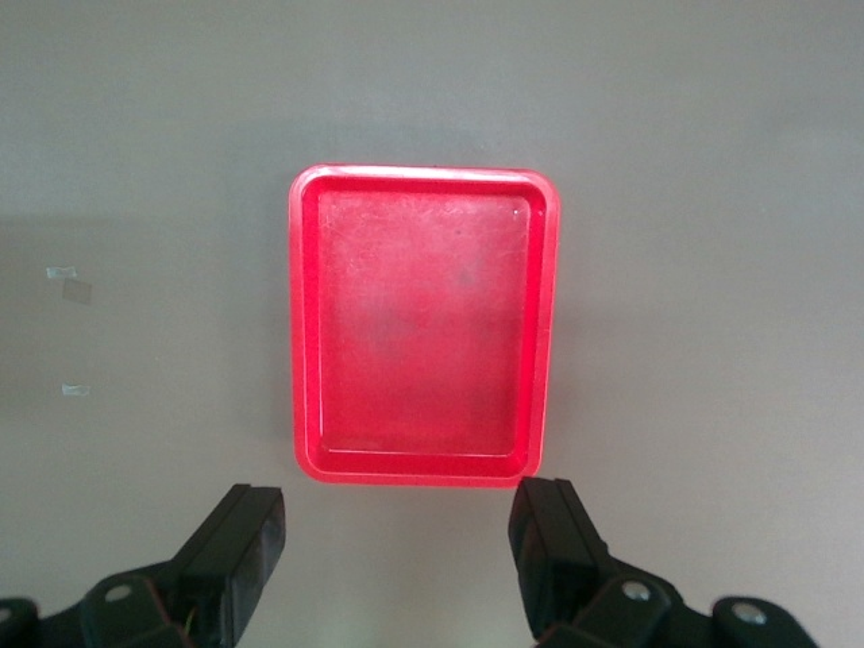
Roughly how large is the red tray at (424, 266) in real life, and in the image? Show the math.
True size ~ 33.0 cm
Opposite edges: (416, 483), (425, 168)
Size in the image = sqrt((425 - 416)**2 + (483 - 168)**2) = 315 px
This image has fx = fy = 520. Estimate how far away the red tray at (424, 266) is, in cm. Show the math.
Depth = focal length * true size / size in the image = 520 * 33.0 / 315 = 54.5 cm
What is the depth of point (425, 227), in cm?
53.9
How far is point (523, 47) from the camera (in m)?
0.505
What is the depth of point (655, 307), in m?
0.553
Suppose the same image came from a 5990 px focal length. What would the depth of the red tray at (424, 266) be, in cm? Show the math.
Depth = focal length * true size / size in the image = 5990 * 33.0 / 315 = 627.5 cm
